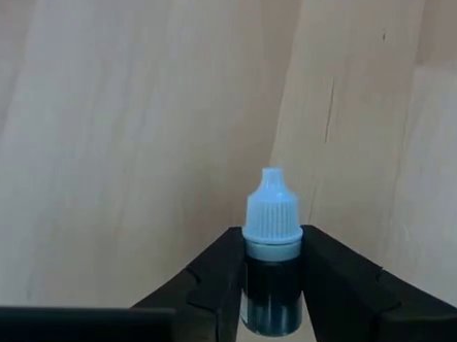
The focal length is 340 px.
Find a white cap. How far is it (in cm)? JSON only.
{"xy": [271, 230], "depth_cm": 9.2}
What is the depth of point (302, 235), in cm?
9.6
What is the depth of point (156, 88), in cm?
12.4
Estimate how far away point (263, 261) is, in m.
0.09
